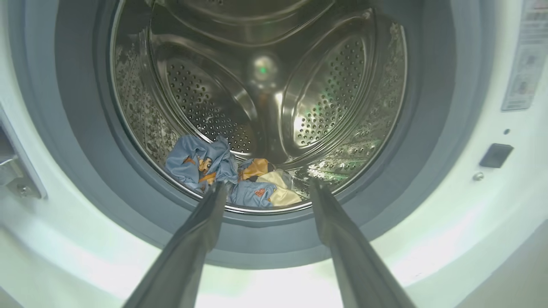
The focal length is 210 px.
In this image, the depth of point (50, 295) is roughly 171 mm.
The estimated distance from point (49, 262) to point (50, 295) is 33 mm.
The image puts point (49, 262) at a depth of 168 mm.
